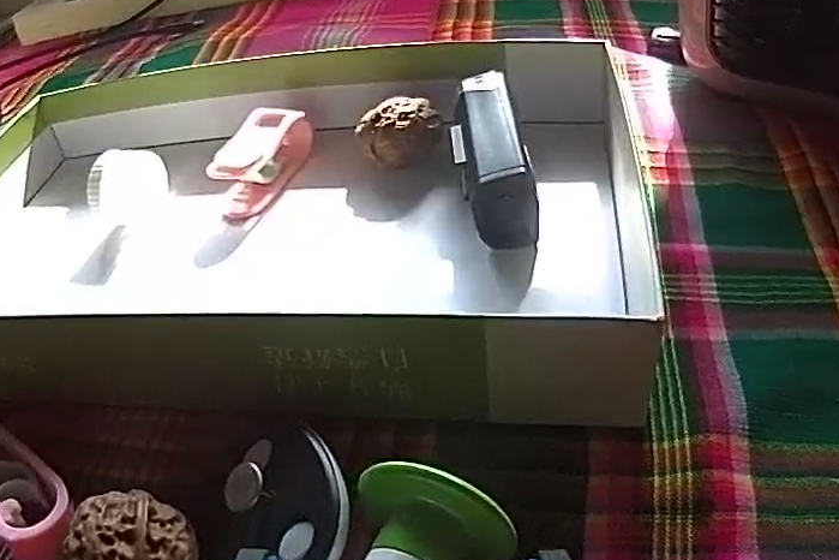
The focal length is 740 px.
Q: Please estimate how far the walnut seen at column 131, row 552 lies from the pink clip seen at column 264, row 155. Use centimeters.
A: Straight line: 15.0 centimeters.
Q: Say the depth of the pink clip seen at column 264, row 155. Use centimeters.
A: 24.0 centimeters, roughly.
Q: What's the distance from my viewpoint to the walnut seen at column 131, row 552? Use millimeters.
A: Somewhere near 140 millimeters.
